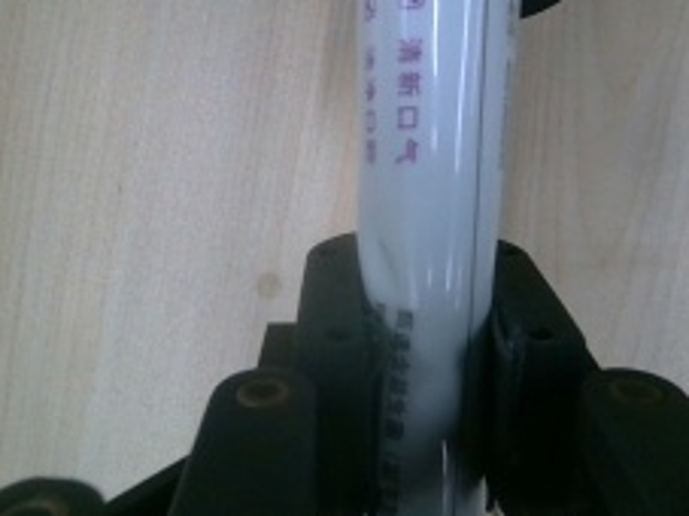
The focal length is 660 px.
[INFO] distance camera to the tube seen at (435, 110): 7.0 cm
[INFO] 3D distance between the spot at pixel (198, 186) and the tube seen at (435, 110): 10.4 cm
[INFO] point-to-point distance the spot at pixel (192, 244)–the spot at pixel (280, 396): 10.1 cm
[INFO] the spot at pixel (198, 186) distance to camera: 16.3 cm
[INFO] farther from camera (the spot at pixel (438, 159) vs the spot at pixel (98, 241)): the spot at pixel (98, 241)
